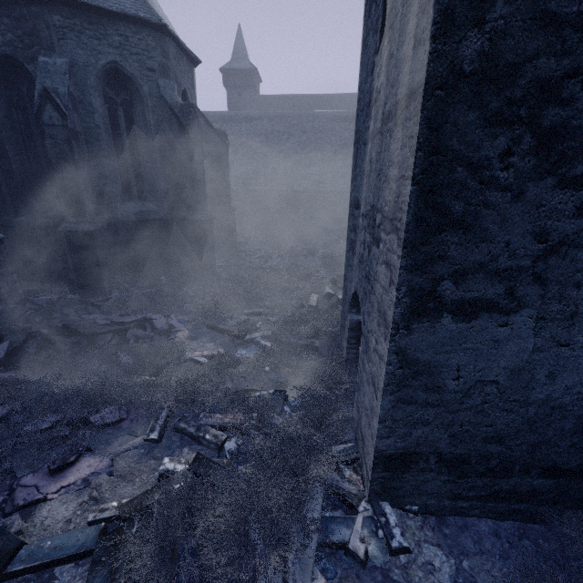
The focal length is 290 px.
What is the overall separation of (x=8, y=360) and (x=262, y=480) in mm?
5380

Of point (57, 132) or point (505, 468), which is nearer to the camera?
point (505, 468)

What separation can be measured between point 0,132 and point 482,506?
12.9 meters

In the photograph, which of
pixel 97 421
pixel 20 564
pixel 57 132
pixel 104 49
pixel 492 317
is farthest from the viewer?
pixel 104 49

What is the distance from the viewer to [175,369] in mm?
5332

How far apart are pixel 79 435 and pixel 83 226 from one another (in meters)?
5.45

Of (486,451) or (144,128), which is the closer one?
(486,451)

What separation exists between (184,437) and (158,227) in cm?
734

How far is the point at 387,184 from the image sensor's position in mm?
2801

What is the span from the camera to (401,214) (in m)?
2.36

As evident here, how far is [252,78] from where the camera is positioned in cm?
3375

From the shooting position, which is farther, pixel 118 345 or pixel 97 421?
pixel 118 345

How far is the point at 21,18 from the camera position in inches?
276

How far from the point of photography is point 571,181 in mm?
2084

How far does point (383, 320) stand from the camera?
2.79m

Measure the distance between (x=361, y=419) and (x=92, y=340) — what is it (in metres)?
5.54

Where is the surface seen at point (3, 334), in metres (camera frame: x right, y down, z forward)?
(-5.62, 0.84, 5.68)

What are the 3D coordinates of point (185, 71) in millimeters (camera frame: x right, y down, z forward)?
(-3626, -7517, 9961)

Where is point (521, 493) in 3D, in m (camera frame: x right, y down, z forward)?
(2.43, 2.13, 3.08)

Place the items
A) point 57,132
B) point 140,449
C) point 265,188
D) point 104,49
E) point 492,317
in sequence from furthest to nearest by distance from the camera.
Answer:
point 265,188 > point 104,49 > point 57,132 > point 140,449 > point 492,317

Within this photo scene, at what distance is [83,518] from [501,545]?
4468 millimetres

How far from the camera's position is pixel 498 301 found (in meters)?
2.41

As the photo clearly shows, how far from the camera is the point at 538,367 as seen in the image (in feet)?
8.48
